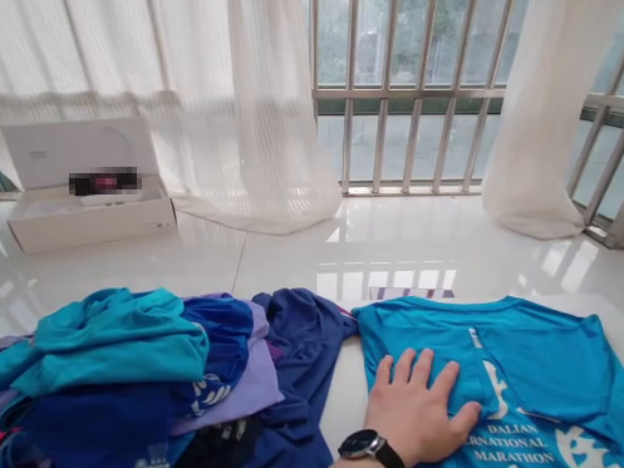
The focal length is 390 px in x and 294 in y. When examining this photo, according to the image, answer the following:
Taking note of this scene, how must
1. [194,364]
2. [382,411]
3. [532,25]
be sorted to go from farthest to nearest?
[532,25] → [382,411] → [194,364]

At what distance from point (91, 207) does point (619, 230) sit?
4.443 ft

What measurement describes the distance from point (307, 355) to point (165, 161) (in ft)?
3.002

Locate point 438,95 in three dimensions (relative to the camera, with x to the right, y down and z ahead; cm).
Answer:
(36.3, -52.7, 106.0)

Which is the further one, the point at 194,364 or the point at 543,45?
the point at 543,45

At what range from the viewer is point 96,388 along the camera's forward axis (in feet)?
1.226

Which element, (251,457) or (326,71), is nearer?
(251,457)

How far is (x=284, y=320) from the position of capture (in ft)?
1.988

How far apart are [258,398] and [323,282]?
3.722ft

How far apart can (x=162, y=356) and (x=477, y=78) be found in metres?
1.162

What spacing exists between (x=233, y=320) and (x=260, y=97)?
76.9 centimetres

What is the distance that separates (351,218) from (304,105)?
547mm

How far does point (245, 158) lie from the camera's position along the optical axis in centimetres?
105.0

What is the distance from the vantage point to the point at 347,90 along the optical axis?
1.035 m

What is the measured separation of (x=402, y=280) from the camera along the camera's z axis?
1602 millimetres

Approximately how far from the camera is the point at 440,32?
956mm

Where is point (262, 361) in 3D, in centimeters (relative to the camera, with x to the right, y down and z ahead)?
(-6.0, 20.1, 50.2)

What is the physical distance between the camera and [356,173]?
1224mm

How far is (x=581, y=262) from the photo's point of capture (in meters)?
1.071

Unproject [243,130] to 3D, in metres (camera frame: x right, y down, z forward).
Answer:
(-0.187, -0.372, 1.012)

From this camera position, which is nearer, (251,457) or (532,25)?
(251,457)

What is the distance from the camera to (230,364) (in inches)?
17.62

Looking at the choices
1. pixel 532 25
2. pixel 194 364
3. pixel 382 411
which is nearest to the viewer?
pixel 194 364
